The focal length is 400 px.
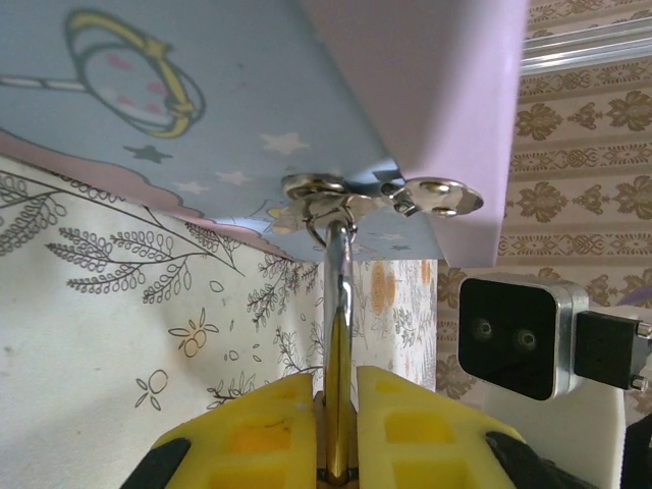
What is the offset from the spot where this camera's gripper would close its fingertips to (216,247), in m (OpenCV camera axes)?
(-0.035, -0.034, 0.023)

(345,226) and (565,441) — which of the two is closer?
(345,226)

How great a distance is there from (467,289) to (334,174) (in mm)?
121

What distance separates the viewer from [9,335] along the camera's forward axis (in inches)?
2.57

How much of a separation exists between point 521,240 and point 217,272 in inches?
24.26

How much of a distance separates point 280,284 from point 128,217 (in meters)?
0.072

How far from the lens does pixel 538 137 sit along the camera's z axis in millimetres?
656

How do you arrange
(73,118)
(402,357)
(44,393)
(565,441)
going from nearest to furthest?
(73,118) → (44,393) → (565,441) → (402,357)

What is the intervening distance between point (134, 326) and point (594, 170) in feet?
2.327

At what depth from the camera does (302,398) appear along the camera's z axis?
7.7cm

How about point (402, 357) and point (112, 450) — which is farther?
point (402, 357)

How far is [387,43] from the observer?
0.035 m

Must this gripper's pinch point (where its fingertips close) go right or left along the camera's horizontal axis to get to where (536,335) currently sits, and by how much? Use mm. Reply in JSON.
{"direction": "right", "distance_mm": 72}

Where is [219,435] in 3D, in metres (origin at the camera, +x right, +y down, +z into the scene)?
(-0.018, 0.032, 0.065)

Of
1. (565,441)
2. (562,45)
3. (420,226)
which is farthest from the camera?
(562,45)

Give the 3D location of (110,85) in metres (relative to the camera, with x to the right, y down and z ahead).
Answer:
(-0.023, -0.017, 0.042)

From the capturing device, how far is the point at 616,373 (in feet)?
0.445

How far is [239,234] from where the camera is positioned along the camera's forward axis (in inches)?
4.59

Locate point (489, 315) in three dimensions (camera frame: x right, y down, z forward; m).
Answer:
(0.063, 0.028, 0.157)

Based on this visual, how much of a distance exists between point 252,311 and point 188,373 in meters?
0.033

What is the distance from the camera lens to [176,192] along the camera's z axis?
0.074 metres

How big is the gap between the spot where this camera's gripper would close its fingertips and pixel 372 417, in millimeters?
25

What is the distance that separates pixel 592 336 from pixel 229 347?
0.123m

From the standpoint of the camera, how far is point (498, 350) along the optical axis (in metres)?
0.154

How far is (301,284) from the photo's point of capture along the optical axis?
169 millimetres

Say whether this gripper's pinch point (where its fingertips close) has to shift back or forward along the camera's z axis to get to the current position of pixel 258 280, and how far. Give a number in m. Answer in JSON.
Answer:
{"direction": "forward", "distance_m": 0.044}

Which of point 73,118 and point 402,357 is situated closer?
point 73,118
